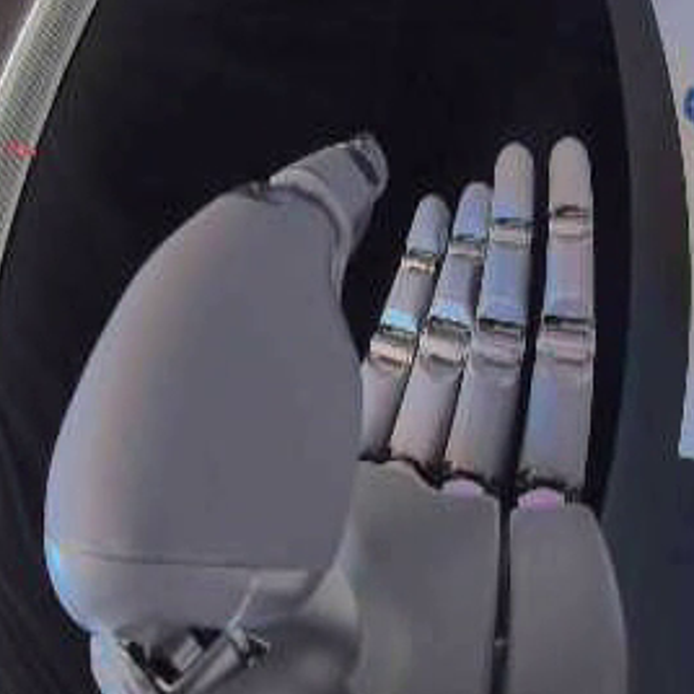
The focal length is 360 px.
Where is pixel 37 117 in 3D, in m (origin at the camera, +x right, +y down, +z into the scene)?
(-1.042, -0.565, 0.778)

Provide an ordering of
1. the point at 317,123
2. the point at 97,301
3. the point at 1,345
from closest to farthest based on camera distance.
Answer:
the point at 317,123 → the point at 97,301 → the point at 1,345

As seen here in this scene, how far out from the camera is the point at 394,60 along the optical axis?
1.334 ft

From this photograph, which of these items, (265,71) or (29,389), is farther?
(29,389)

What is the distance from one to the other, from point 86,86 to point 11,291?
0.545 metres

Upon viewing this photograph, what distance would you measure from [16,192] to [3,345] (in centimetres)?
41.8

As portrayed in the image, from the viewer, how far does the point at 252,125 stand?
454 mm

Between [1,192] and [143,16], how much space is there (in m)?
0.706

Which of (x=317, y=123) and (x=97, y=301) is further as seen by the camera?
(x=97, y=301)

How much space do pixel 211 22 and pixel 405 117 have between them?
0.436 meters

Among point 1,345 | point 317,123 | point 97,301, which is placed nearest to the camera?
point 317,123

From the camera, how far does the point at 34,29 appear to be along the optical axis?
0.674m

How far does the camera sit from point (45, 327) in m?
0.645

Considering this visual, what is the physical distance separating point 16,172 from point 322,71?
1.128m

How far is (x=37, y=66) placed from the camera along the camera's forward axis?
0.722m

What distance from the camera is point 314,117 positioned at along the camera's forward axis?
0.415 m

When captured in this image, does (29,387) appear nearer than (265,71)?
No

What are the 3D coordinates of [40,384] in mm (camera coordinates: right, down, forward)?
(-713, 110, 643)

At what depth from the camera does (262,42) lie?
1.511 feet

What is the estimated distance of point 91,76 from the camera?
2.252 feet

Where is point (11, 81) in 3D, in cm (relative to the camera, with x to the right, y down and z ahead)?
(-111.3, -64.2, 67.5)

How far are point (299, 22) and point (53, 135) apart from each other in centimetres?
88.4

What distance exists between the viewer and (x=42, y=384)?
63.8 cm
